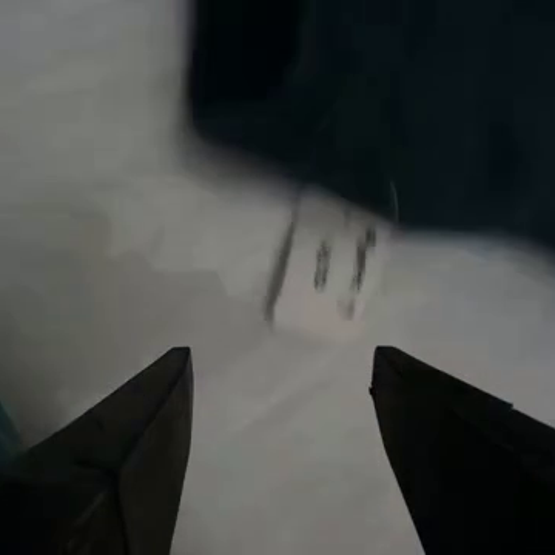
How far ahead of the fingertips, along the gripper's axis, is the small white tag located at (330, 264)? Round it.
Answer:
3 inches.
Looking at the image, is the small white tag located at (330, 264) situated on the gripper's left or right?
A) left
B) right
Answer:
B
